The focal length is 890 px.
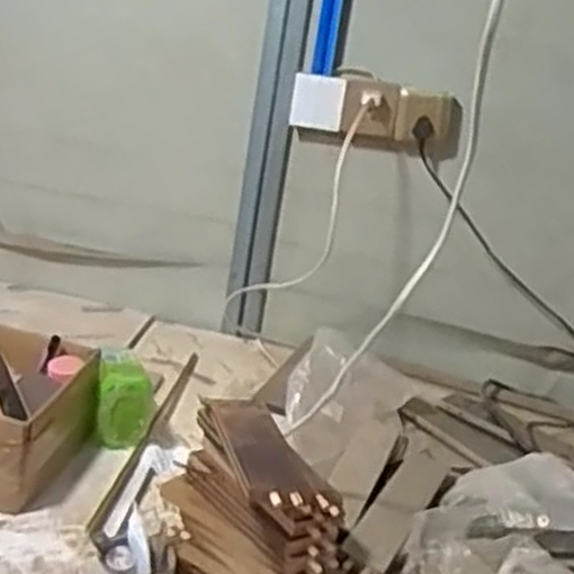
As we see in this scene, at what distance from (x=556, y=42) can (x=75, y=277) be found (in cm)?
101.1

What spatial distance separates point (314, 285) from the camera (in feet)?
5.755

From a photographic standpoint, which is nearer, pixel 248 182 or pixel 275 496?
pixel 275 496

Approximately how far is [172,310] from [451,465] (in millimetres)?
752

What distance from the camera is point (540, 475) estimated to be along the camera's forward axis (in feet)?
3.697

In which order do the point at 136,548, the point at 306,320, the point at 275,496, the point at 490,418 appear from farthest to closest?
the point at 306,320 > the point at 490,418 > the point at 136,548 > the point at 275,496

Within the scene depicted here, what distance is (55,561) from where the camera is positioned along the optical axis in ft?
3.245

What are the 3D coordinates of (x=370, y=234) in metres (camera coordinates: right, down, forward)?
(0.152, -0.098, 1.687)

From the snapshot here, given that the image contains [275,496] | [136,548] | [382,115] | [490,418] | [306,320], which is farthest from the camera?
[306,320]

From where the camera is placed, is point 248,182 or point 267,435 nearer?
point 267,435

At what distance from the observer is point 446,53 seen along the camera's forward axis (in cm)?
149.6

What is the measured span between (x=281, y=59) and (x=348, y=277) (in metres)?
0.434

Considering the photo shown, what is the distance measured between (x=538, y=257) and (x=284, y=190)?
469 mm

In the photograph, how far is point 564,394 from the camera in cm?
172.9

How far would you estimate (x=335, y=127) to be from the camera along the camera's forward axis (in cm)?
157.8

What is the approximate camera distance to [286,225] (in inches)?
67.73

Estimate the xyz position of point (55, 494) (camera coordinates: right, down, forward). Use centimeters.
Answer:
(-29.7, 26.6, 112.7)

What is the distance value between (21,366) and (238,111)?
2.252 ft

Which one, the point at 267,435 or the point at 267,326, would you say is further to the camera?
the point at 267,326

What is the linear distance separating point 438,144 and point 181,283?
57.0 cm

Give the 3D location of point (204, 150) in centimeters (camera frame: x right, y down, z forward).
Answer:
(-16.1, -26.4, 171.4)

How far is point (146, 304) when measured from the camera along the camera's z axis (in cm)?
182.2

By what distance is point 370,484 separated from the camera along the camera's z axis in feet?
3.677
